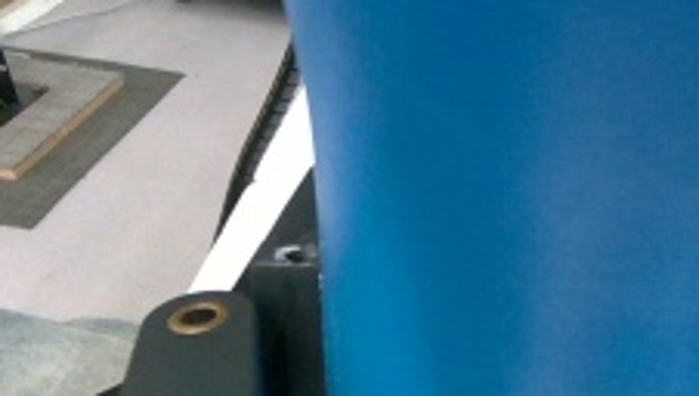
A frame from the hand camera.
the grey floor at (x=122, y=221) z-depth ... 5 feet.
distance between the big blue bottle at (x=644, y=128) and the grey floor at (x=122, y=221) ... 5 feet.
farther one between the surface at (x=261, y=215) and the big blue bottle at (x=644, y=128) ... The surface at (x=261, y=215).
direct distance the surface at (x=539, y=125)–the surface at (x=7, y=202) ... 5 feet.
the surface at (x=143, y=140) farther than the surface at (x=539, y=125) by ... 5 feet.
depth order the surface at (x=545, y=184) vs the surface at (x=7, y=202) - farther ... The surface at (x=7, y=202).
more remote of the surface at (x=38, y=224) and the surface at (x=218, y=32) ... The surface at (x=218, y=32).
